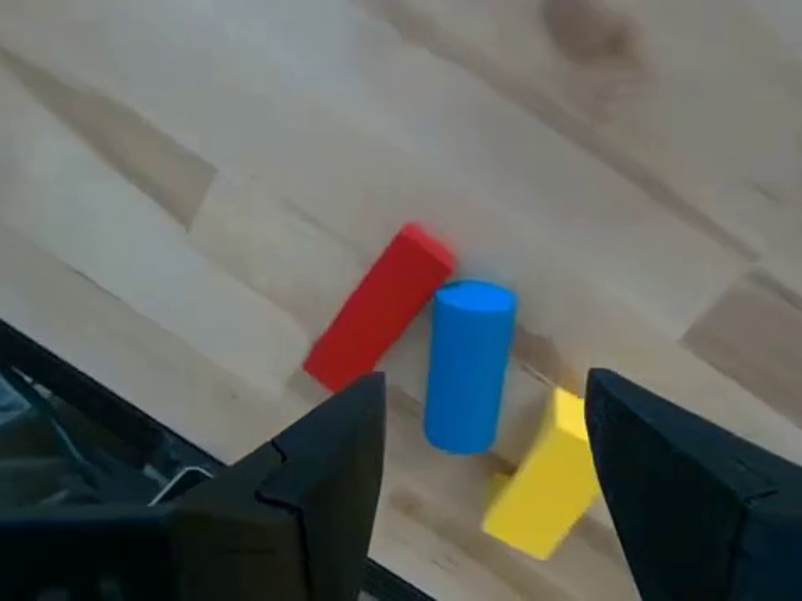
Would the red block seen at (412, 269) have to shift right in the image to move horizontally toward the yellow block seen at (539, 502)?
yes
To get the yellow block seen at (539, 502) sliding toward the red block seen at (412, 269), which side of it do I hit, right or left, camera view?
right
